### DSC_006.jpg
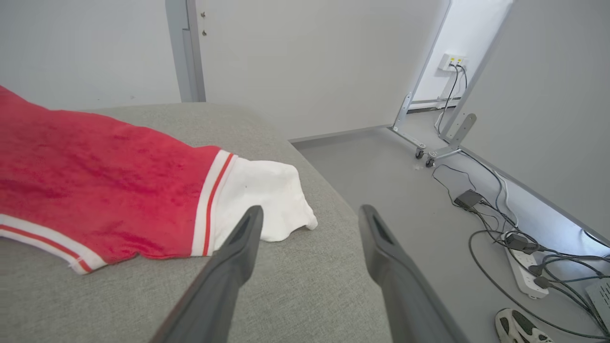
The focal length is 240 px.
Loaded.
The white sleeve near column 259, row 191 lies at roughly 25 centimeters from the camera.
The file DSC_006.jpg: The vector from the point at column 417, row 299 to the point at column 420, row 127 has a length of 140 centimeters.
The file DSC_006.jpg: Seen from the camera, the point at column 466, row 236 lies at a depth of 72 centimeters.
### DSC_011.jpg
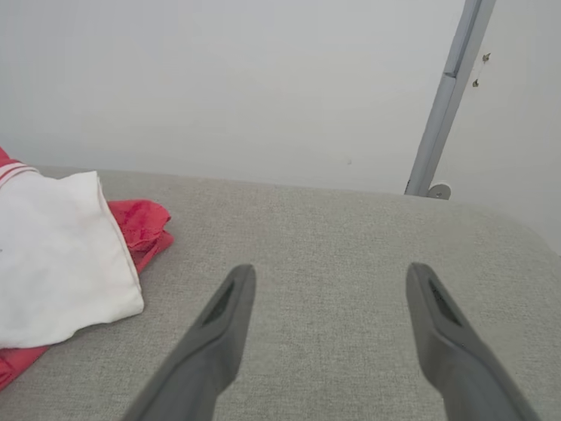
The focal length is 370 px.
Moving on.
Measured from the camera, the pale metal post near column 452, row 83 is 50 centimeters away.
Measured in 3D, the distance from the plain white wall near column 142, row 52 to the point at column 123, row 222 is 26 centimeters.
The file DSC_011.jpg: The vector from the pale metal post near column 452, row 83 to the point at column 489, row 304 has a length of 34 centimeters.
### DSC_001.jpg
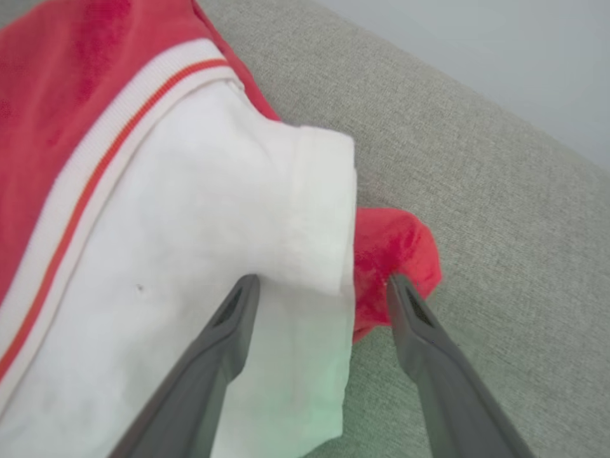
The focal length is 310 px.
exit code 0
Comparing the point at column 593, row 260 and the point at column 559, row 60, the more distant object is the point at column 559, row 60.
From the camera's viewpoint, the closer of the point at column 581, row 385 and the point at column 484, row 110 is the point at column 581, row 385.
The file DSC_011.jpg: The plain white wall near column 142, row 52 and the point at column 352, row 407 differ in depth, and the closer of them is the point at column 352, row 407.
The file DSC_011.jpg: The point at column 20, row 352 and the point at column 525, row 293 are 37 centimeters apart.
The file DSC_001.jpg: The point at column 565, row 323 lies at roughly 16 centimeters from the camera.
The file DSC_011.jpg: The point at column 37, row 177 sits 27 centimeters from the camera.
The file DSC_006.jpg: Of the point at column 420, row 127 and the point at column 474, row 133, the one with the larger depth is the point at column 420, row 127.
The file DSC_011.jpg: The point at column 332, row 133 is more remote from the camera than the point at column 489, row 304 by 22 centimeters.
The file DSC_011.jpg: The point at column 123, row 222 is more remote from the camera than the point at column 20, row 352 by 6 centimeters.
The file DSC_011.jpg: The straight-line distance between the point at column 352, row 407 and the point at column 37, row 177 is 26 centimeters.
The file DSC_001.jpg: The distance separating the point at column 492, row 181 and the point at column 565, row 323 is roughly 8 centimeters.
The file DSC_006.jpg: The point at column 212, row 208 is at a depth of 23 centimeters.
